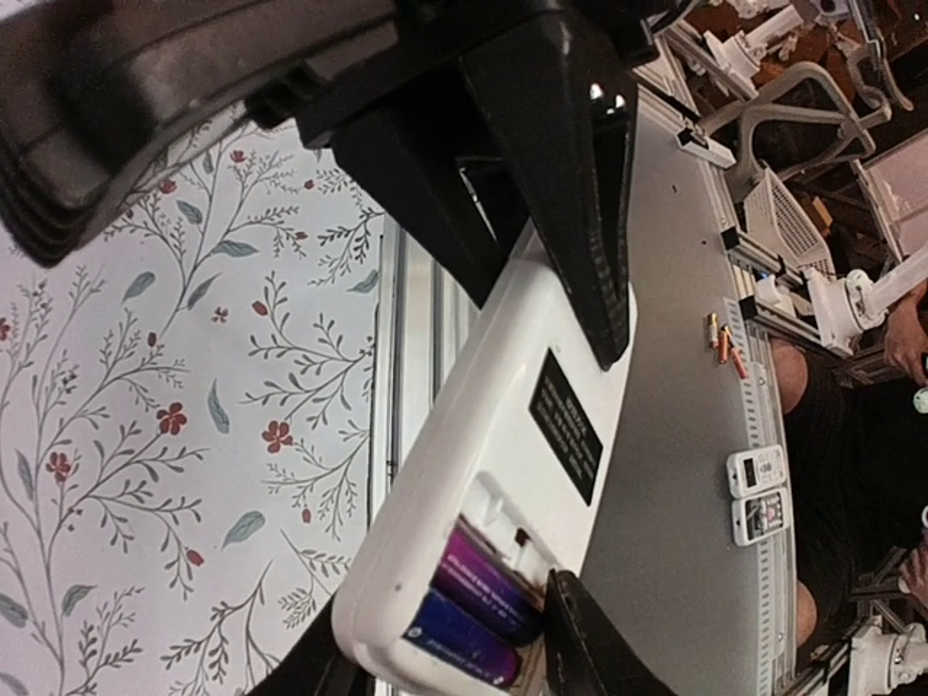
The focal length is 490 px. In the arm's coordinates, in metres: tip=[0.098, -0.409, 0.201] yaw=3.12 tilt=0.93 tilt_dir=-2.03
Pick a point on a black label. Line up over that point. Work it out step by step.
Black label: at (566, 424)
Going straight down, the gripper lands at: (461, 595)
Error right in the picture ~ 0.015 m
Error up in the picture ~ 0.035 m
Picture right, in the arm's axes = (cos(yaw), sin(yaw)) = (cos(3.12), sin(3.12)) = (-1.000, 0.022)
Picture up, in the arm's axes = (-sin(yaw), cos(yaw)) = (-0.022, -1.000)
Move = error right * picture right + error up * picture up = 0.015 * (-1.000, 0.022) + 0.035 * (-0.022, -1.000) = (-0.016, -0.035) m
Target = tip + move = (0.098, -0.409) + (-0.016, -0.035) = (0.082, -0.444) m
Distance to move = sqrt((-0.016)**2 + (-0.035)**2) = 0.038 m
Lined up before the move (within 0.02 m)? 0.038 >= 0.02, so no
